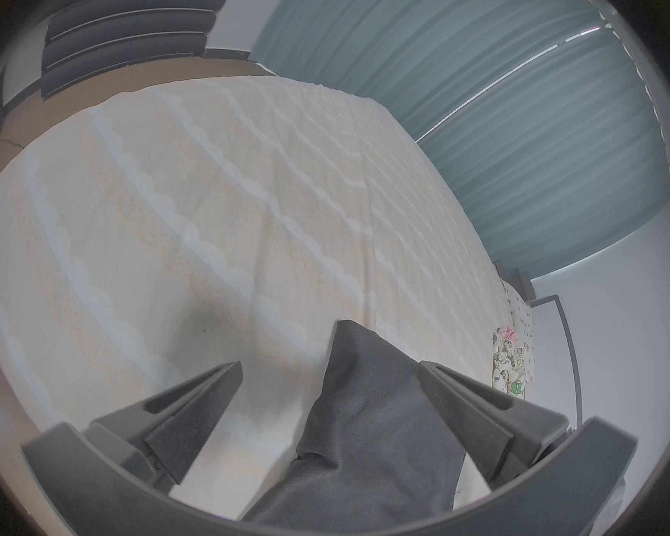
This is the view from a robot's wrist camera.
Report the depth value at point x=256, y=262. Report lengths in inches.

5.5 inches

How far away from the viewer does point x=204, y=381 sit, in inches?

2.5 inches

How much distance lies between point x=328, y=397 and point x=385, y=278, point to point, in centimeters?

15.5 centimeters

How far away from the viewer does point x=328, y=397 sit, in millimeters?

123 millimeters

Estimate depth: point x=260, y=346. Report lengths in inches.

4.7 inches

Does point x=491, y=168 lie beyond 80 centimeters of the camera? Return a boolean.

True

